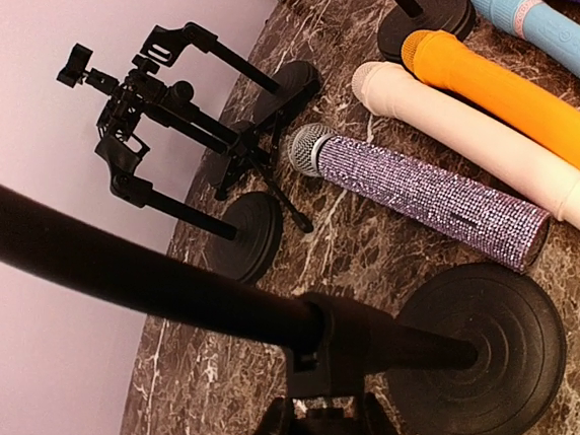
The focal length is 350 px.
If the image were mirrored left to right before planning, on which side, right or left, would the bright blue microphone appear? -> Left
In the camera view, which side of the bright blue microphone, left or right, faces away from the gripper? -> Right
